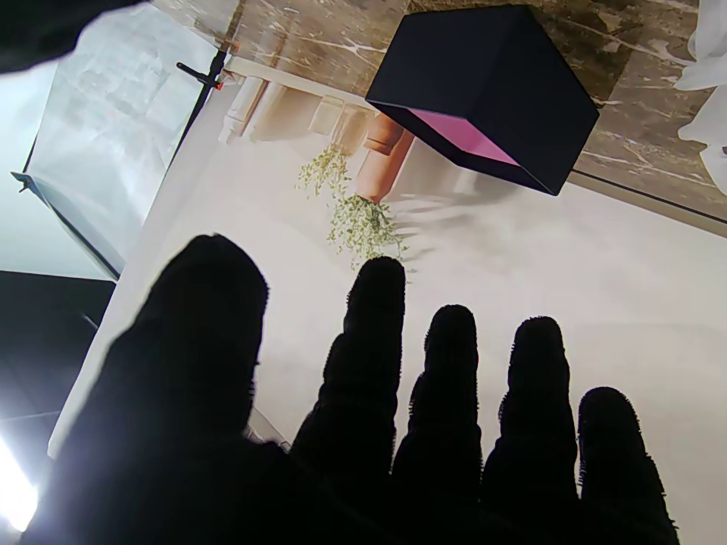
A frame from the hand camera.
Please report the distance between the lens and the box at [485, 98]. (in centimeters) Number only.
25.0

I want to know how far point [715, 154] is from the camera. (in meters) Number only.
0.256

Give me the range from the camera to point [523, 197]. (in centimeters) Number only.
60.0

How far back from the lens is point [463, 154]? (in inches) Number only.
16.2

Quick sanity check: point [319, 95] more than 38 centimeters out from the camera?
Yes.

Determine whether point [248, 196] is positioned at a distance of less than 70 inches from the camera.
Yes.

